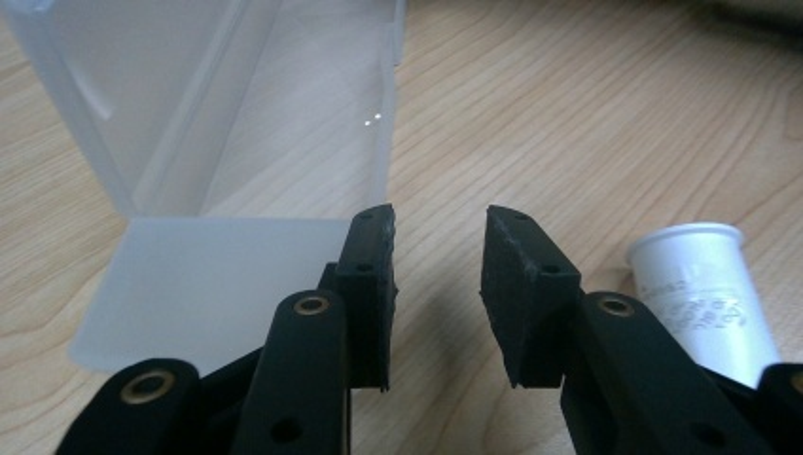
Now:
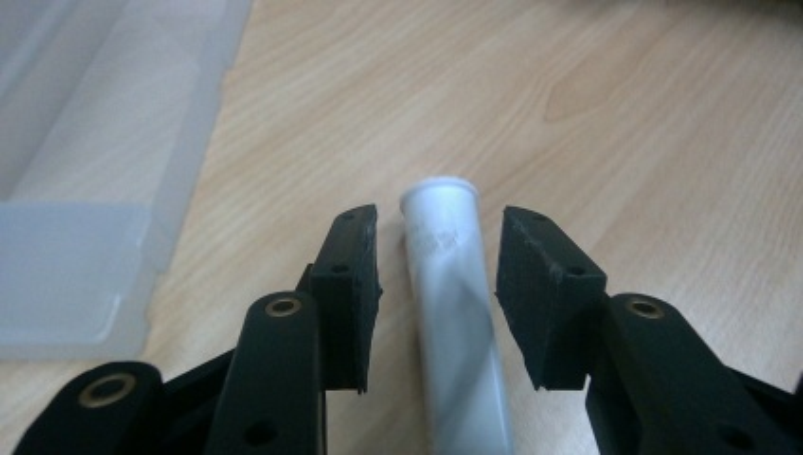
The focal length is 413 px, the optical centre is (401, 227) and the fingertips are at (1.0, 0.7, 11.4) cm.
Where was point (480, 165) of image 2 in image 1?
[706, 196]
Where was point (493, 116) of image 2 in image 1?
[713, 132]
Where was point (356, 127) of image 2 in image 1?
[541, 147]
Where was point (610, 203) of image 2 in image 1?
out of view
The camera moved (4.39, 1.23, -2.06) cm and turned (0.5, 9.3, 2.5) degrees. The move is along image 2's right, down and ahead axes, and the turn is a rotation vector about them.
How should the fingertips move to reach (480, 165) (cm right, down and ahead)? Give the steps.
Match in image 1: (706, 196)
Lens distortion: small
Corrected for the turn = (706, 196) rotated by (-0.5, -9.3, -2.5) degrees = (611, 192)
Parallax in x = 611 - 480 = 131 px
Pixels from centre = 611 - 401 = 210 px
Depth = (focal length · move right - pixels from centre · move ahead) / parallax = (413 · 4.39 - 210 · (-2.06)) / 131 = (1813.07 - (-432.6)) / 131 = 2245.67 / 131 = 17.1 cm
Right of the camera = (x - centre x) · depth / focal length = (480 - 401) · 17.1 / 413 = 3.3 cm
Down from the camera = (y - centre y) · depth / focal length = (165 - 227) · 17.1 / 413 = -2.6 cm
From the fingertips = (right, down, depth) - fingertips = (3.3, -2.6, 17.1) - (1.0, 0.7, 11.4) = (2.3, -3.3, 5.7) cm
Between the fingers? no
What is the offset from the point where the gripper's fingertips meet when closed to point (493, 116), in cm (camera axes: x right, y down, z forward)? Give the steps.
Match in image 1: (713, 132)
Lens distortion: small
Corrected for the turn = (713, 132) rotated by (-0.5, -9.3, -2.5) degrees = (614, 134)
Parallax in x = 614 - 493 = 121 px
Pixels from centre = 614 - 401 = 213 px
Depth = (focal length · move right - pixels from centre · move ahead) / parallax = (413 · 4.39 - 213 · (-2.06)) / 121 = (1813.07 - (-438.78)) / 121 = 2251.85 / 121 = 18.6 cm
Right of the camera = (x - centre x) · depth / focal length = (493 - 401) · 18.6 / 413 = 4.1 cm
Down from the camera = (y - centre y) · depth / focal length = (116 - 227) · 18.6 / 413 = -5.0 cm
From the fingertips = (right, down, depth) - fingertips = (4.1, -5.0, 18.6) - (1.0, 0.7, 11.4) = (3.1, -5.7, 7.2) cm
Between the fingers? no
